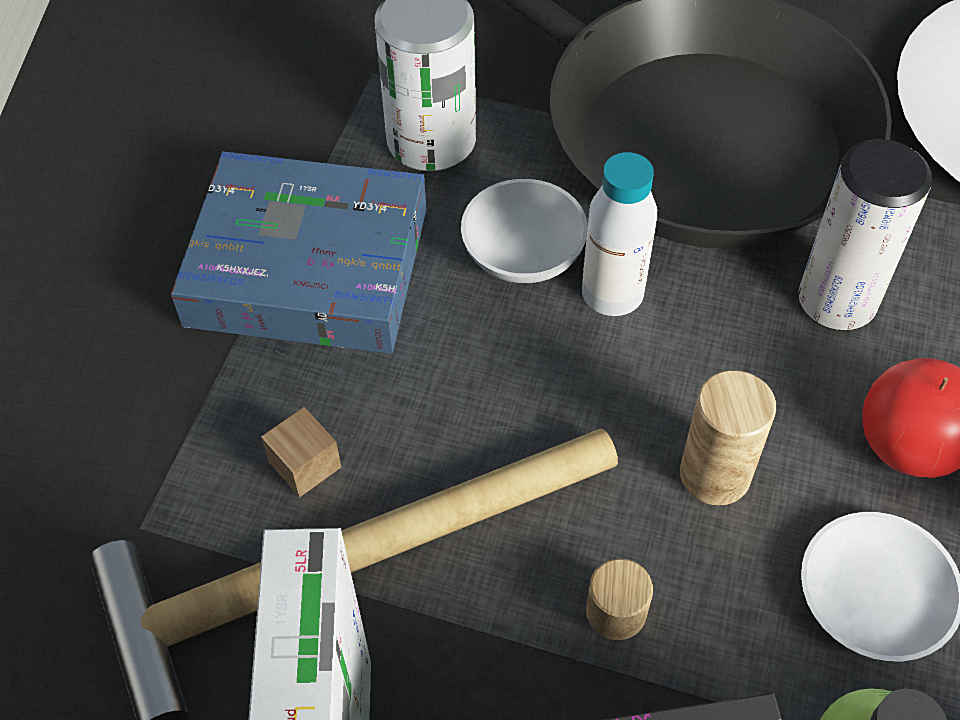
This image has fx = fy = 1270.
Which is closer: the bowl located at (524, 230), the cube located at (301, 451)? The cube
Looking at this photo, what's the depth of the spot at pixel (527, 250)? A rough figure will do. About 88 centimeters
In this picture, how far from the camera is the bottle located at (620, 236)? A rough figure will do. About 79 centimeters
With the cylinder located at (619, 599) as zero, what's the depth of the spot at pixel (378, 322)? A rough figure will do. About 11 centimeters
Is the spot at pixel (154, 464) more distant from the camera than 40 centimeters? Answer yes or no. Yes
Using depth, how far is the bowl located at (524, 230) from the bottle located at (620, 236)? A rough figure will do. About 12 centimeters
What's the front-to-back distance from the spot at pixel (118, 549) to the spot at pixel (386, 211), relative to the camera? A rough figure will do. About 12 centimeters
